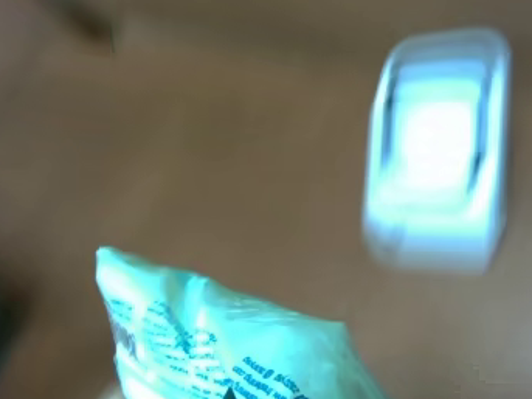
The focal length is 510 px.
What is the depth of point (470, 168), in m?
0.337
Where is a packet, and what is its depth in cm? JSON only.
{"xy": [231, 365], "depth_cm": 9.8}
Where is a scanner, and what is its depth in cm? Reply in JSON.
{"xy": [436, 149], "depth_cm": 34.7}
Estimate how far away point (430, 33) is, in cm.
41.4
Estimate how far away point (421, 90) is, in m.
0.358
